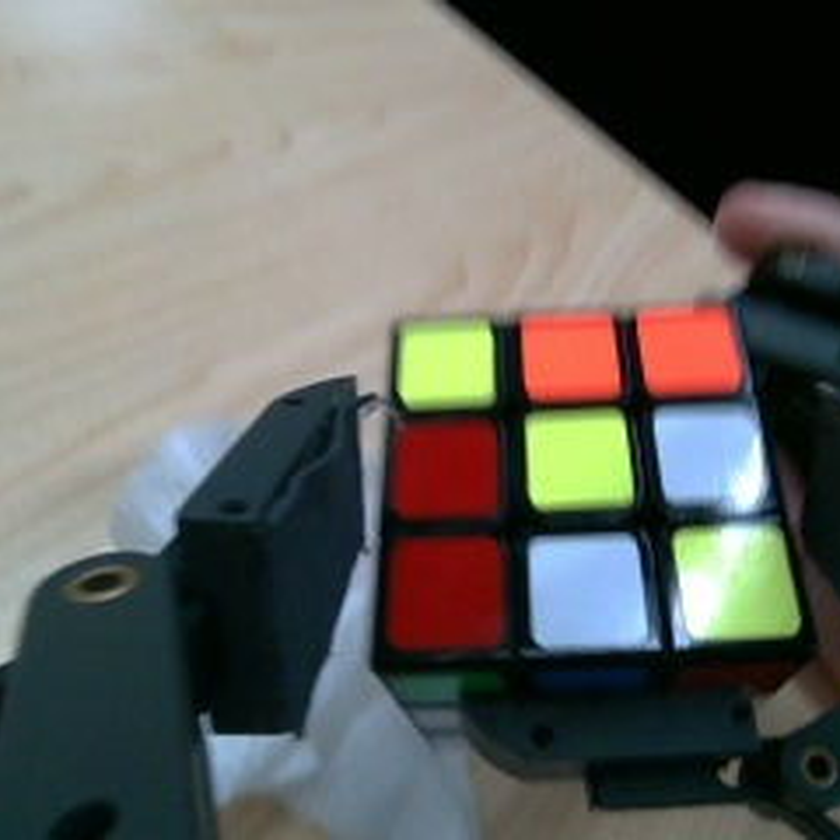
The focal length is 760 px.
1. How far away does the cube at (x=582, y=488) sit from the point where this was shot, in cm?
10.7 centimetres or so.
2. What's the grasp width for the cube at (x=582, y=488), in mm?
Close to 54 millimetres.
